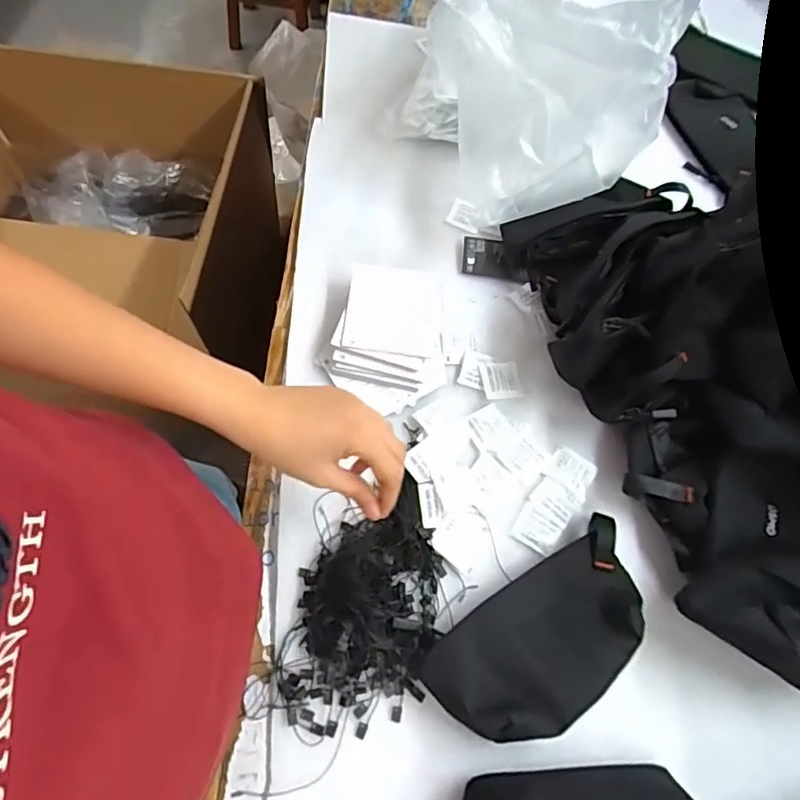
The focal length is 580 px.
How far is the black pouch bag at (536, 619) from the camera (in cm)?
46.1
